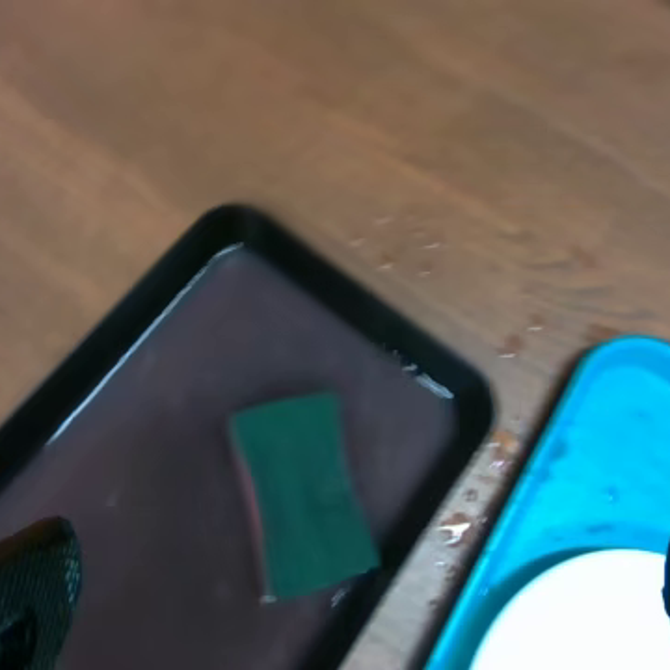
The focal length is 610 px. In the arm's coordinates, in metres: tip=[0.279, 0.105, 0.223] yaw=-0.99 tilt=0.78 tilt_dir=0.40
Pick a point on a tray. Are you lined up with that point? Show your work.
Tray: at (244, 326)
Spot straight below the gripper: (288, 536)
Gap right in the image ≈ -0.030 m
Gap up in the image ≈ 0.112 m
Image right, in the arm's axes = (cos(yaw), sin(yaw)) = (cos(-0.99), sin(-0.99)) = (0.549, -0.836)
Image up, in the arm's axes = (-sin(yaw), cos(yaw)) = (0.836, 0.549)
Move = gap right × image right + gap up × image up = -0.030 × (0.549, -0.836) + 0.112 × (0.836, 0.549) = (0.077, 0.087) m
Goal = tip + move = (0.279, 0.105) + (0.077, 0.087) = (0.356, 0.192) m
Distance to move = √(0.077² + 0.087²) = 0.116 m
Lined up (within 0.02 m)? 0.116 ≥ 0.02, so no
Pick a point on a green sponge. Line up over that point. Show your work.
Green sponge: at (315, 540)
Spot straight below the gripper: (288, 536)
Gap right in the image ≈ 0.012 m
Gap up in the image ≈ -0.002 m
Image right, in the arm's axes = (cos(yaw), sin(yaw)) = (cos(-0.99), sin(-0.99)) = (0.549, -0.836)
Image up, in the arm's axes = (-sin(yaw), cos(yaw)) = (0.836, 0.549)
Move = gap right × image right + gap up × image up = 0.012 × (0.549, -0.836) + (-0.002) × (0.836, 0.549) = (0.005, -0.011) m
Goal = tip + move = (0.279, 0.105) + (0.005, -0.011) = (0.284, 0.094) m
Distance to move = √(0.005² + (-0.011)²) = 0.012 m
Already lined up (within 0.02 m)? 0.012 < 0.02, so yes
